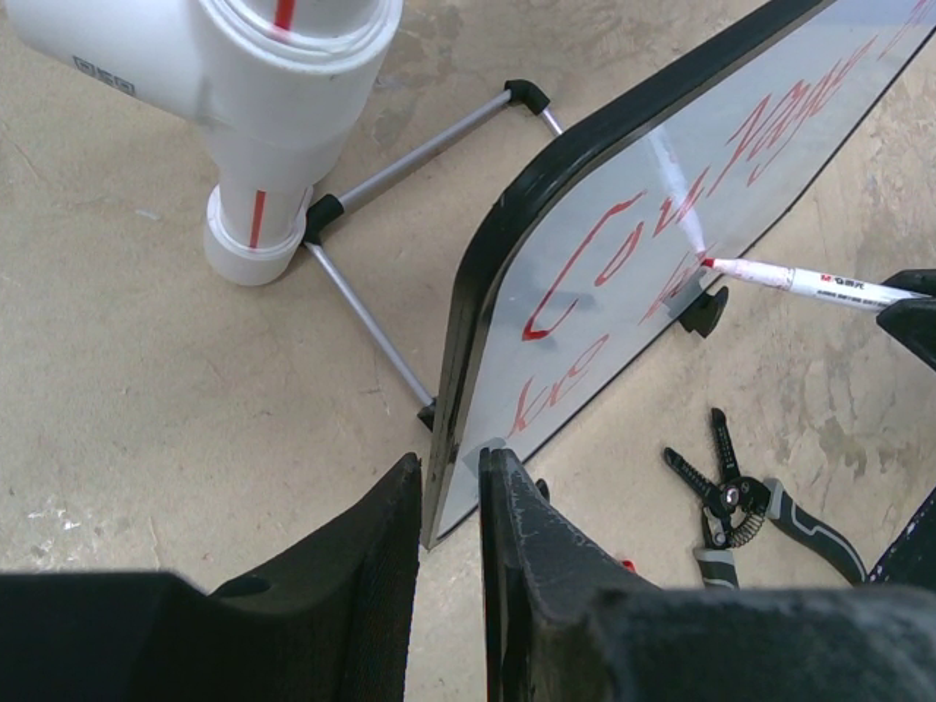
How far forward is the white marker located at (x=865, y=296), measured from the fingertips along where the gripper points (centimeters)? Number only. 8.5
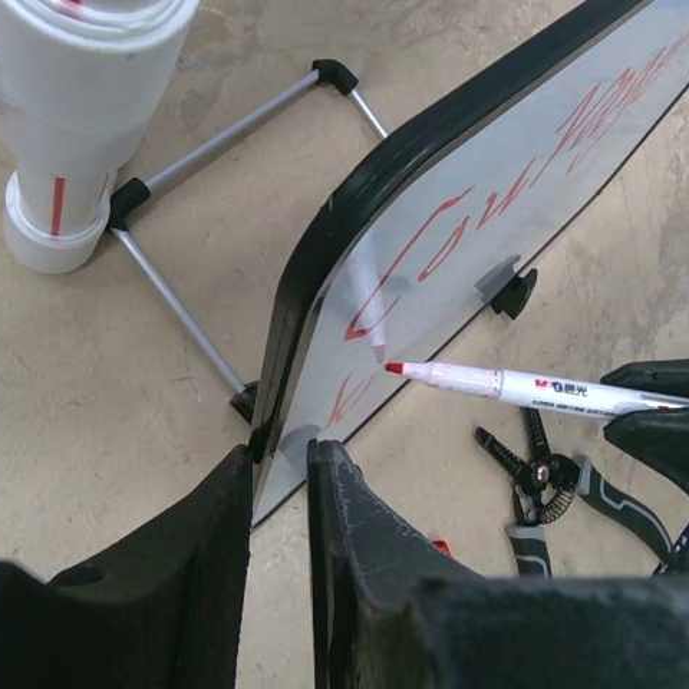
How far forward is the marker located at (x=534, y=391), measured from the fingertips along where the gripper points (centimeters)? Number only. 2.9
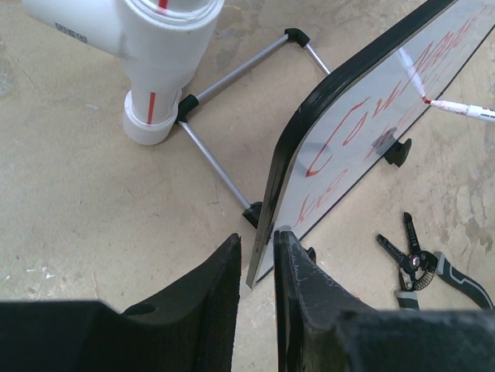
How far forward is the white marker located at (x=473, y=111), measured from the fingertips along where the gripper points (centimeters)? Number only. 14.1
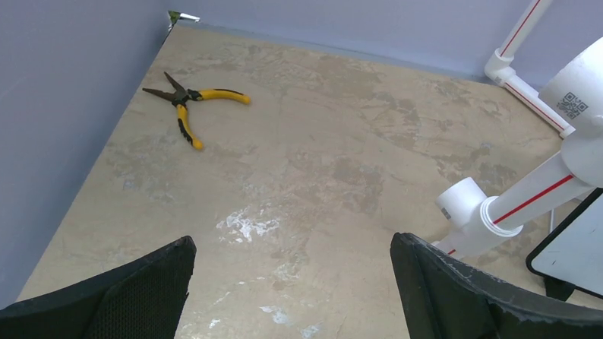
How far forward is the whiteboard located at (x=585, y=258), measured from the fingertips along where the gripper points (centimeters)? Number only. 10.1
